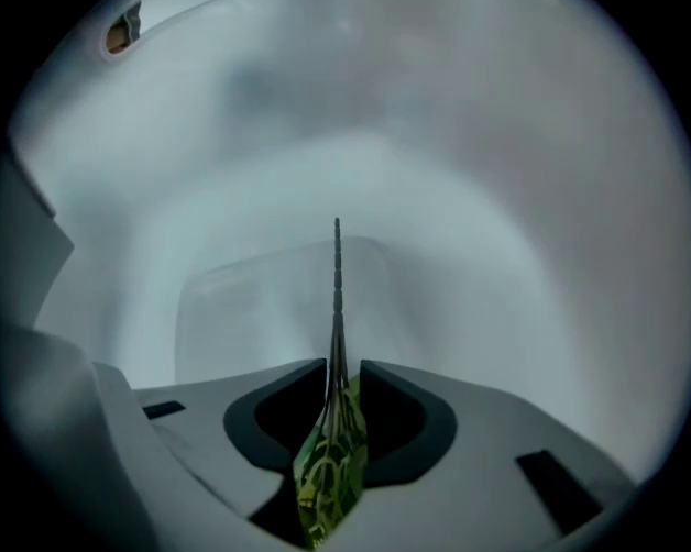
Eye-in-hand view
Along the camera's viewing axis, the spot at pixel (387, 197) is 0.192m out.
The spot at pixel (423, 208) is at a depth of 0.185m.
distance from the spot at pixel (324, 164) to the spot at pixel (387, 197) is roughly 0.118m
